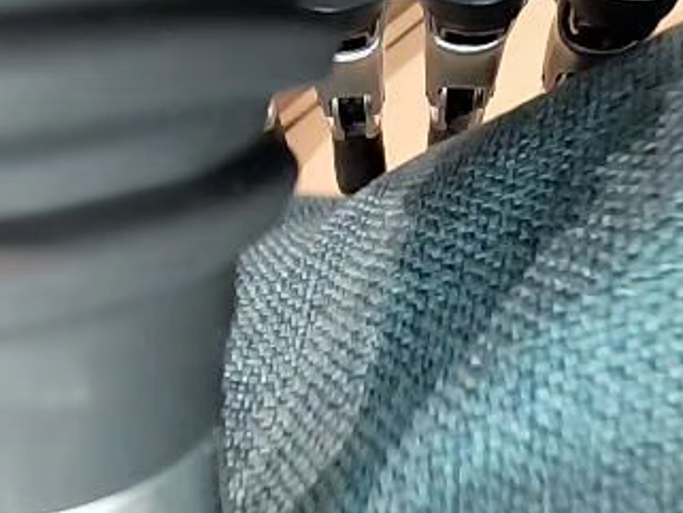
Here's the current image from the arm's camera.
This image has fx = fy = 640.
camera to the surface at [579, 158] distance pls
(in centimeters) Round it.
Roughly 11 centimeters

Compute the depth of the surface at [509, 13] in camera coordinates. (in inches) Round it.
Roughly 5 inches

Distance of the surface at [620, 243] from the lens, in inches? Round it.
Roughly 4 inches

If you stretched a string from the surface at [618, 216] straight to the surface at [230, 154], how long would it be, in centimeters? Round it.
Roughly 7 centimeters

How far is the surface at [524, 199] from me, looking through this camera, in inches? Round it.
Roughly 4 inches

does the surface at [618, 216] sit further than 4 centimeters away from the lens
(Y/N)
Y

